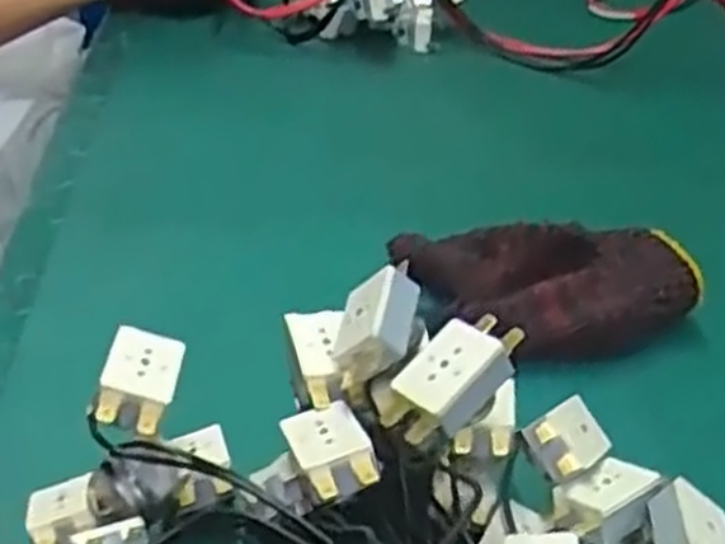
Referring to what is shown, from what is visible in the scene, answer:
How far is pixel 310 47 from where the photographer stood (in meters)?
0.87

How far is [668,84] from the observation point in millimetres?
841

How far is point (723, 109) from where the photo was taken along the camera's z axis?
2.679 feet

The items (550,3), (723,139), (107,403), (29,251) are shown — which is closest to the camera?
(107,403)

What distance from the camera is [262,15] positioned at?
88.1cm

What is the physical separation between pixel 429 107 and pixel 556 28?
0.52m

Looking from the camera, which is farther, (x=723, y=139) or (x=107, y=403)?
(x=723, y=139)

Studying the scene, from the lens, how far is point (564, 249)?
1.827 feet

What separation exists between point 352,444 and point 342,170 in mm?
389

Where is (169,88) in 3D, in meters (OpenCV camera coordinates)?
(-0.154, -0.147, 0.790)

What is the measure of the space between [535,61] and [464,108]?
116 mm

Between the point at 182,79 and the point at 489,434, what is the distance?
50.0 centimetres

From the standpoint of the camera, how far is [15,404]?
0.47 meters

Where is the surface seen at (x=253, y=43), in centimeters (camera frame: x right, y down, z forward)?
(-9.5, -19.9, 86.1)

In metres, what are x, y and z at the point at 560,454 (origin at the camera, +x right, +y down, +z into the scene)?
(0.080, 0.074, 0.398)

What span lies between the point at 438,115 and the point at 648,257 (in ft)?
0.92

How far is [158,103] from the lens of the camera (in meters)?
0.77

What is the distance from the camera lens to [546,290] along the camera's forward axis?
54.0 centimetres

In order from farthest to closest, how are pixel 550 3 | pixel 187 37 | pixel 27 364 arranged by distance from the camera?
1. pixel 550 3
2. pixel 187 37
3. pixel 27 364

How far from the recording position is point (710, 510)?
382mm

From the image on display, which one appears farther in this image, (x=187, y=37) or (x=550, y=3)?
(x=550, y=3)

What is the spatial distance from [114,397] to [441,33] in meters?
0.61

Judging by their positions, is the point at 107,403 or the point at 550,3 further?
the point at 550,3
